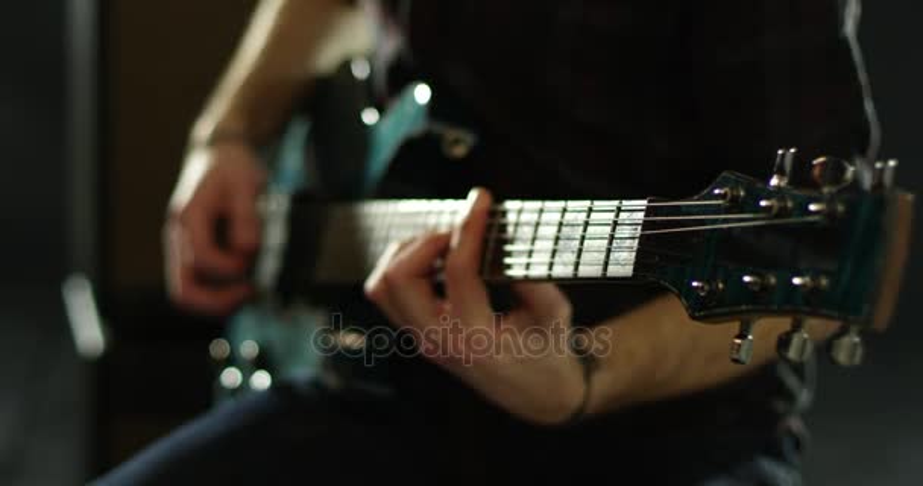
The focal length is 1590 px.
Input: Quick check: how far is the guitar neck at (503, 239) from the leather bracelet at (588, 374)?
Options: 11 cm | 6 cm
Output: 11 cm
Input: Out of the guitar neck at (503, 239) and the headstock at (791, 252), which is closer in?
Options: the guitar neck | the headstock
Output: the headstock
Input: Which would the camera see as farther away: the leather bracelet at (588, 374) or pixel (829, 213)?
Options: the leather bracelet at (588, 374) | pixel (829, 213)
Output: the leather bracelet at (588, 374)
Input: If you measured from the camera, how much farther would pixel (582, 108) be than the electric guitar at (598, 242)?
Options: 15 cm | 24 cm
Output: 24 cm
